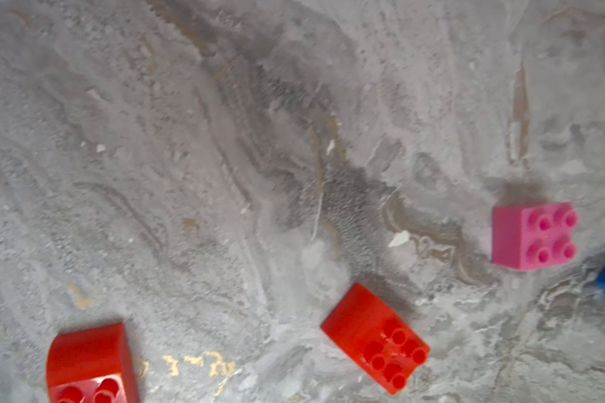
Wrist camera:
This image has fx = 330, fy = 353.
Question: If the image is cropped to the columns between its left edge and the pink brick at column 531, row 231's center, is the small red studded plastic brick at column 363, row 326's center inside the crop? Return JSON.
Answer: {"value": "yes"}

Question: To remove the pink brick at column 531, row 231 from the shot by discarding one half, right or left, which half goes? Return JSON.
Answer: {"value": "right"}

